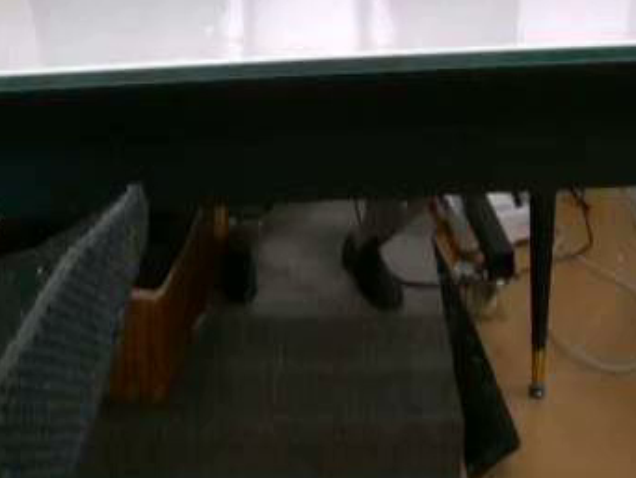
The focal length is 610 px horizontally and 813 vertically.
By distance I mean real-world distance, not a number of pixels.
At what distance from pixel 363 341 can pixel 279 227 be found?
1.363 feet

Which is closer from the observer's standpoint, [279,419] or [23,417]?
[23,417]

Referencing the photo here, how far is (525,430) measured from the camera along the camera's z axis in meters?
1.191

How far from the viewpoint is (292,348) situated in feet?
3.997

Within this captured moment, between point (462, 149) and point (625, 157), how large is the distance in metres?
0.063

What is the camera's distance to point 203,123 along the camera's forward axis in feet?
0.721

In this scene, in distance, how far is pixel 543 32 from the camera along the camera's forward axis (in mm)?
215

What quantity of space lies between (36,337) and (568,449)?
122.2cm

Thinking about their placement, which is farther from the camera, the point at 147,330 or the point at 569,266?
the point at 569,266

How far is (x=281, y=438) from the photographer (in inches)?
42.42

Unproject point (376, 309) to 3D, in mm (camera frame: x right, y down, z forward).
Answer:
(126, 111, 1296)

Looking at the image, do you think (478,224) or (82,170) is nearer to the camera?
(82,170)

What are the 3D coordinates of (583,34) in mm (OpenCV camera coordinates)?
(96, -56, 210)

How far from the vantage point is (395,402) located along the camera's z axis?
1098 millimetres

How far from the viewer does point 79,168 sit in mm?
230

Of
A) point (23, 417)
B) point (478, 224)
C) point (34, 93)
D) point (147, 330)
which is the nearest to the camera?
point (23, 417)

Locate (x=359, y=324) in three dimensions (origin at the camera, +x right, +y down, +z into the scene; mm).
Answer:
(87, 131, 1258)

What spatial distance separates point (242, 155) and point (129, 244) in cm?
11.8

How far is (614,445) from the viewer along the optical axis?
1.147 meters

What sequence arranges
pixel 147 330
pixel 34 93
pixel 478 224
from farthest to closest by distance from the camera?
pixel 478 224
pixel 147 330
pixel 34 93

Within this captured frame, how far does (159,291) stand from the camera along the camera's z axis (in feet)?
3.455

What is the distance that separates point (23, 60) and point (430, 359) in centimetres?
102.8

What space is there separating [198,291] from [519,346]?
0.724 metres
